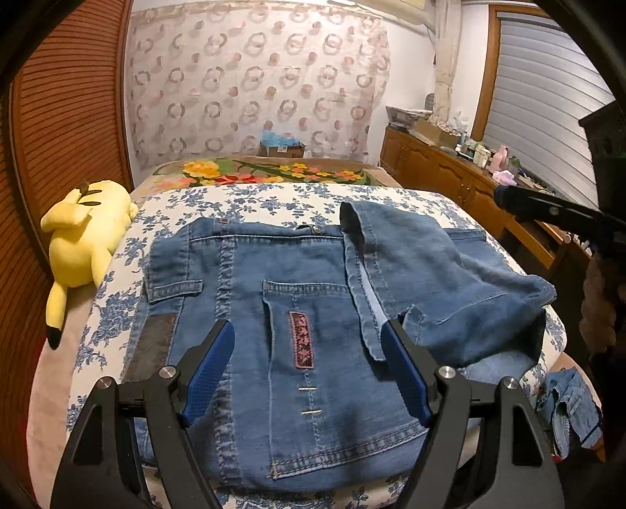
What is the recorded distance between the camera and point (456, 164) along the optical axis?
4.316ft

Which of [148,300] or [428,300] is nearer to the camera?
[148,300]

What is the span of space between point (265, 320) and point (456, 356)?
0.160 m

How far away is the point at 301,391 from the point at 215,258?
0.131m

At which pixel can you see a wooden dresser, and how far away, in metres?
(438,165), 1.480 metres

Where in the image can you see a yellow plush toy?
[82,243]

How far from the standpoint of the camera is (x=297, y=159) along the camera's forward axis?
1.426 meters

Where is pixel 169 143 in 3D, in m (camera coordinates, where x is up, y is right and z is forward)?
(0.996, -1.149, 1.596)

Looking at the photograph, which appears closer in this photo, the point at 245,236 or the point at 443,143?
the point at 245,236

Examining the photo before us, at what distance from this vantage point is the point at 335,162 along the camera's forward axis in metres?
1.493

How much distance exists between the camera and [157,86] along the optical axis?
123.9 cm

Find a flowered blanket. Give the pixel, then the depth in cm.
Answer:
[266,172], 119.9 cm

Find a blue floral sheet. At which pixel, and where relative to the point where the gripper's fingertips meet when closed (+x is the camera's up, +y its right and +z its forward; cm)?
[274,200], offset (13.5, -5.3, 24.7)

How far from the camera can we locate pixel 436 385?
0.066 metres

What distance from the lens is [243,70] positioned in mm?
1403

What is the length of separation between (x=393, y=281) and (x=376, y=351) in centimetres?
8.2

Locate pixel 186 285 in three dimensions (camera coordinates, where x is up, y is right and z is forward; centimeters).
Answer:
(-1.9, -10.3, 18.8)

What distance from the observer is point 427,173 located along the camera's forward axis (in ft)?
5.292

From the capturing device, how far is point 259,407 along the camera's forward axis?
0.422 feet

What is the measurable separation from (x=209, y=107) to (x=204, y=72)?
12.48 inches

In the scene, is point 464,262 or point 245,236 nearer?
point 245,236
